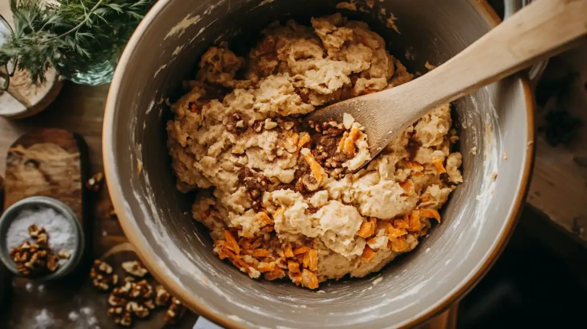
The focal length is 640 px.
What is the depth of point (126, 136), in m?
0.371
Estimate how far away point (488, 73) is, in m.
0.345
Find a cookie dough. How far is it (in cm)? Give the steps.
Location: (310, 166)
Opposite edges: (186, 83), (427, 229)
Size in pixels = sqrt((427 - 186)^2 + (229 - 83)^2) = 282 px
True size: about 18.0 cm
Depth = focal length * true size / size in pixels = 640 * 18.0 / 282 = 40.9 cm
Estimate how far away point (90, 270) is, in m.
0.482
